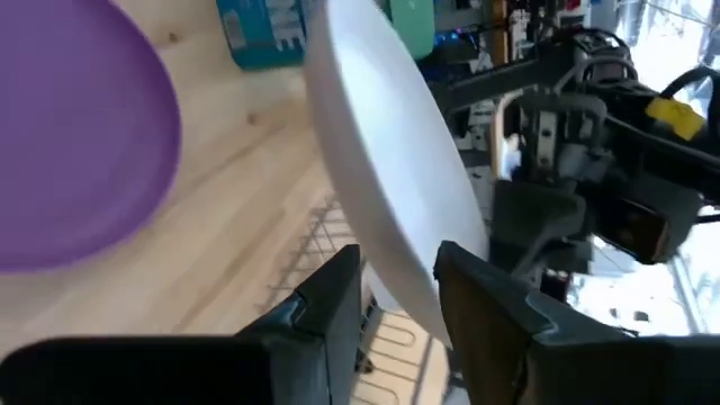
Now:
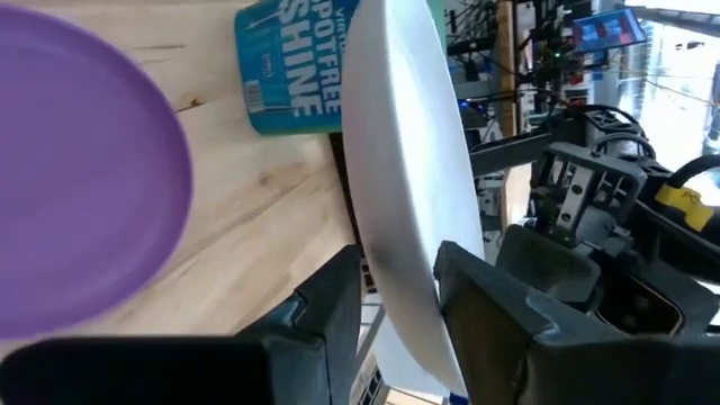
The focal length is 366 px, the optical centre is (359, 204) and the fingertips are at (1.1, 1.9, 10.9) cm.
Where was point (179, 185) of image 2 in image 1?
[168, 126]
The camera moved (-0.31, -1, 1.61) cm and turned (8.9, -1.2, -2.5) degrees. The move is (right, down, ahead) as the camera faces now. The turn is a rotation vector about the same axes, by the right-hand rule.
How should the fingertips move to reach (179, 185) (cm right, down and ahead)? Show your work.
Match in image 1: (168, 126)
Lens distortion: small
With the camera's turn undone = (168, 126) rotated by (-8.9, 1.2, 2.5) degrees = (184, 177)
Parallax in y = 177 - 185 = -8 px, too small to triangulate
Estimated depth ≈ 30.8 cm
Right of the camera ≈ -15.3 cm
Down from the camera ≈ -1.7 cm
From the fingertips = (right, down, depth) - fingertips = (-15.3, -1.7, 30.8) - (1.1, 1.9, 10.9) = (-16.4, -3.6, 19.9) cm
Between the fingers? no
